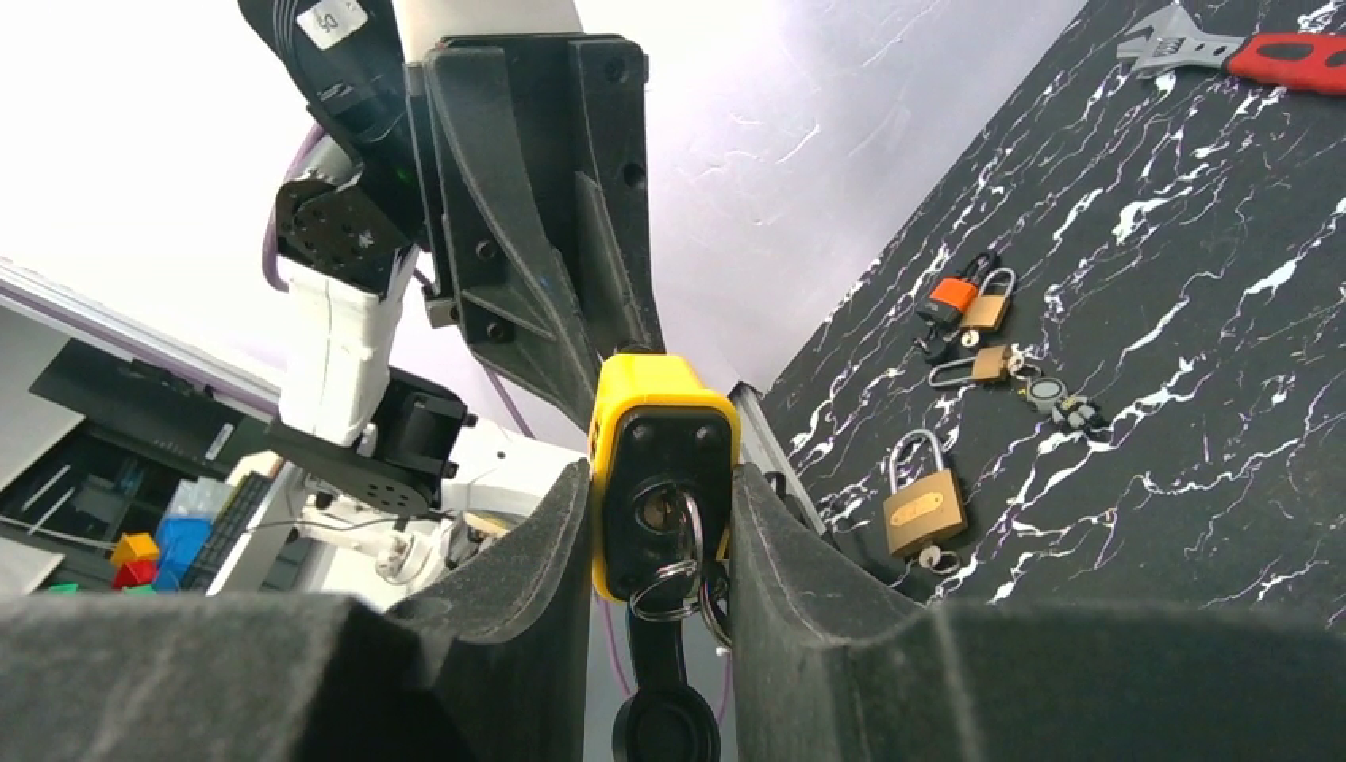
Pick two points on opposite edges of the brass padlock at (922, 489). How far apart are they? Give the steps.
Real size ≈ 6.1 cm
Edges: (885, 500), (956, 480)
Apparent size = √((956 - 885)² + (500 - 480)²) = 74 px
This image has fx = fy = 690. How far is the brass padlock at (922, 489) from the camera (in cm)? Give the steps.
Distance from the camera = focal length × real size / apparent size = 690 × 6.1 / 74 = 56.9 cm
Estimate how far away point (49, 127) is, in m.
0.613
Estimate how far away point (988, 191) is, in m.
0.683
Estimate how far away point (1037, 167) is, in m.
0.640
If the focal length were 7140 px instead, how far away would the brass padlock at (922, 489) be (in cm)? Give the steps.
Distance from the camera = focal length × real size / apparent size = 7140 × 6.1 / 74 = 588.6 cm
